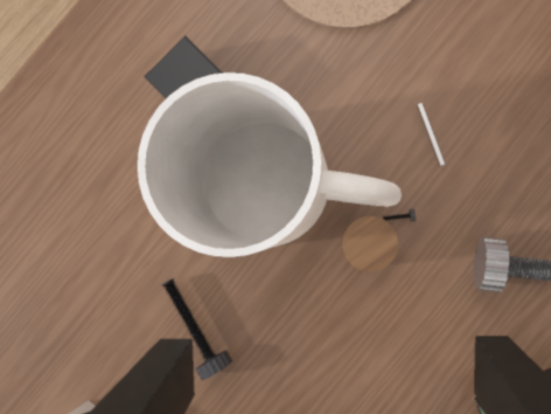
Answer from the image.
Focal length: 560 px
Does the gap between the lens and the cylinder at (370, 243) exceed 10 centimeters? yes
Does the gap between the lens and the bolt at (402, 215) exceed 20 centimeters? yes
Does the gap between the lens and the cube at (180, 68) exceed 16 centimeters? yes
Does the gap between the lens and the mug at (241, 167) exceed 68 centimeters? no
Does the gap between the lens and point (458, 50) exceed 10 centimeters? yes
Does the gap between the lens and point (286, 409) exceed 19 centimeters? yes
